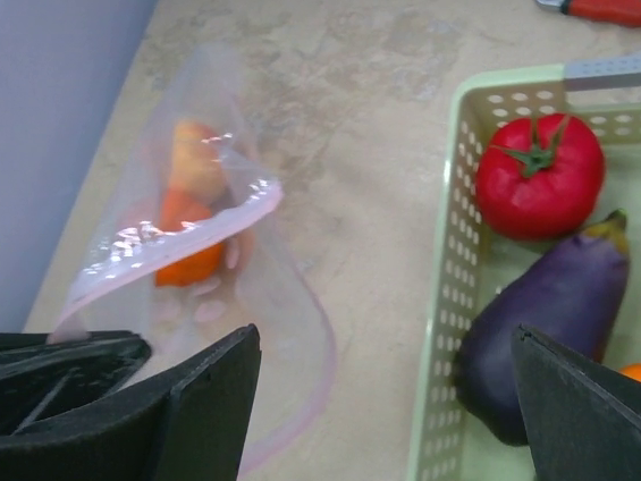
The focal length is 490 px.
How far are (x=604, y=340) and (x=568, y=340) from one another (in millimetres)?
23

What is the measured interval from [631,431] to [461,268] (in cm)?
23.5

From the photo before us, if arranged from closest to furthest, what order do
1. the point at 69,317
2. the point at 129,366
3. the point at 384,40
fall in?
1. the point at 69,317
2. the point at 129,366
3. the point at 384,40

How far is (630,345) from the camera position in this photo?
278 millimetres

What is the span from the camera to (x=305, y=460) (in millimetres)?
374

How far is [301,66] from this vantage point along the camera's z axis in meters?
0.48

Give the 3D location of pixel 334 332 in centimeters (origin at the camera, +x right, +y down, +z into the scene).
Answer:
(1.2, 7.3, 38.9)

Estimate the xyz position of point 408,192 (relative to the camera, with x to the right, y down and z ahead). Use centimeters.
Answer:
(7.0, -3.8, 38.5)

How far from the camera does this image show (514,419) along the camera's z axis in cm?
24.8

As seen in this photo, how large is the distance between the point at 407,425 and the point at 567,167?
0.20 m

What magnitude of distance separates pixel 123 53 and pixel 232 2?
0.512 feet

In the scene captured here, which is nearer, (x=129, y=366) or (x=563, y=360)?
(x=563, y=360)

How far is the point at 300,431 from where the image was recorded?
37.6cm

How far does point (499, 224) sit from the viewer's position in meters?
0.29

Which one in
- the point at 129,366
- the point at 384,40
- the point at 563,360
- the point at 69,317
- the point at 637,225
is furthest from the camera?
the point at 384,40

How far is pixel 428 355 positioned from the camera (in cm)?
26.1

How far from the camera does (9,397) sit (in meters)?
0.19

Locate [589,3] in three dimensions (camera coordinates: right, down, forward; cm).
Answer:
(19.3, -17.1, 33.4)

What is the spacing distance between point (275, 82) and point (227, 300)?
211 millimetres

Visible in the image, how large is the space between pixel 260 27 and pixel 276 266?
0.825ft

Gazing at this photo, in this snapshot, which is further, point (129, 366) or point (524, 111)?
point (524, 111)

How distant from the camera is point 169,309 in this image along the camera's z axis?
0.48m

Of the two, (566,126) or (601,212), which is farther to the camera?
(601,212)
